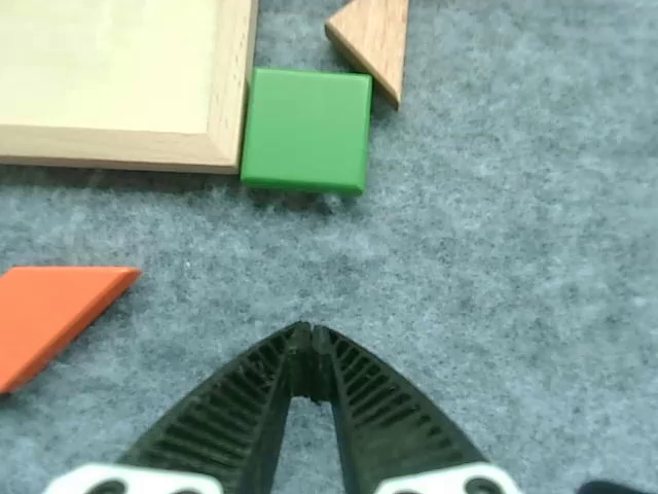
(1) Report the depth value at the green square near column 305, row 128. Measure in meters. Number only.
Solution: 0.13
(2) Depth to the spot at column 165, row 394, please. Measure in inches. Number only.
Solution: 5
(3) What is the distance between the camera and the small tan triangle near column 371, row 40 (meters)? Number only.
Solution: 0.14
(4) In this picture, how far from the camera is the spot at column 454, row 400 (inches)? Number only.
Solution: 5
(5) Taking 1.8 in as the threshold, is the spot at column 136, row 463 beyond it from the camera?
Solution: Yep
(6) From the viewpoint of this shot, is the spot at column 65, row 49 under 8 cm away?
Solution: Nope
